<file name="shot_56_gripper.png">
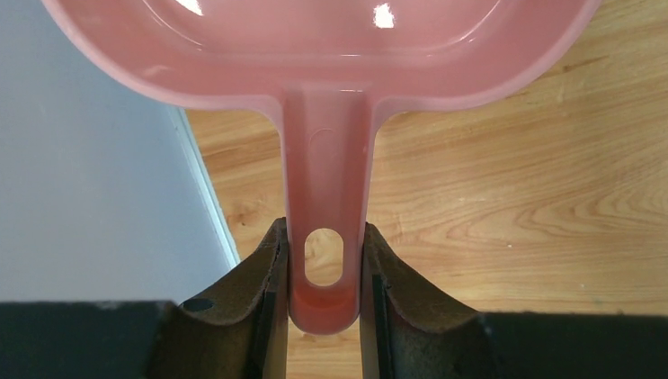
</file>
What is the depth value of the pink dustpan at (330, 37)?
12.0 cm

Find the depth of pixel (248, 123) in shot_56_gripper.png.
29.0 cm

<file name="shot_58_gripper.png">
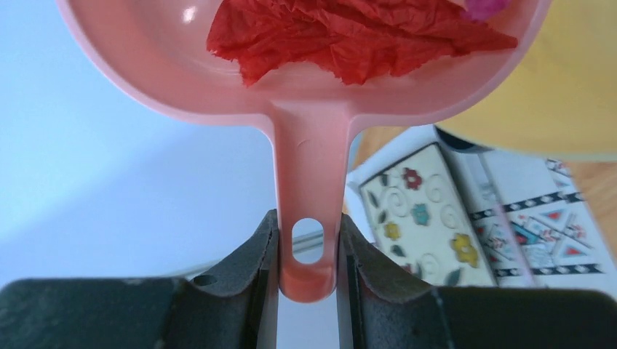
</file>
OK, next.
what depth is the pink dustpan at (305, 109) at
10.4 cm

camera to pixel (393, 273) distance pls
7.7 cm

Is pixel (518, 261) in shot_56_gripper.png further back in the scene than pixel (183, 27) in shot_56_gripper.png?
yep

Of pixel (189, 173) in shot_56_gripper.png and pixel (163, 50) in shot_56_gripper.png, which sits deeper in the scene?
pixel (189, 173) in shot_56_gripper.png

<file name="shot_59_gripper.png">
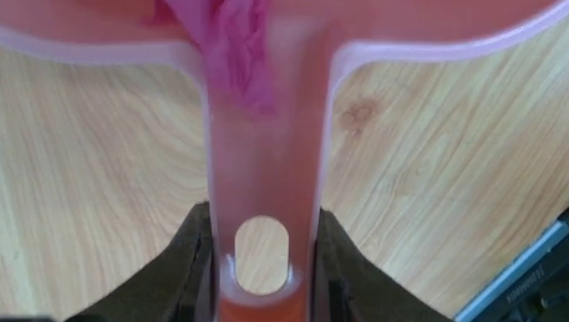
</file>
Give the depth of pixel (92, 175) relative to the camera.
19.4 cm

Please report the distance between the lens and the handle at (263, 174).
11.7 cm

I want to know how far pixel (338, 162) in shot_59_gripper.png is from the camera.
20.2 cm

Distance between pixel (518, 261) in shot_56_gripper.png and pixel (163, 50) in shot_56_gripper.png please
23.2 cm

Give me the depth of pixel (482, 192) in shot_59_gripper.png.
22.7 cm

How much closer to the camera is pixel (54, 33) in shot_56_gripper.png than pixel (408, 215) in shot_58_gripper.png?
24.1 cm

